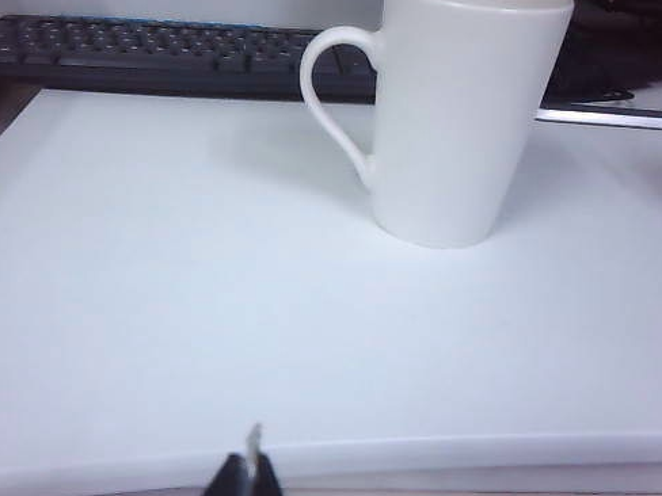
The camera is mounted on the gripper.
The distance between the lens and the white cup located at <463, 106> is 27.7 cm.
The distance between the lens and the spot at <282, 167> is 38.5 cm.
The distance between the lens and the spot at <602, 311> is 29.5 cm.
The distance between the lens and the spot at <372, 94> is 47.5 cm.
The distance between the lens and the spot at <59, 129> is 39.7 cm.
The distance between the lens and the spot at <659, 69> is 56.1 cm.
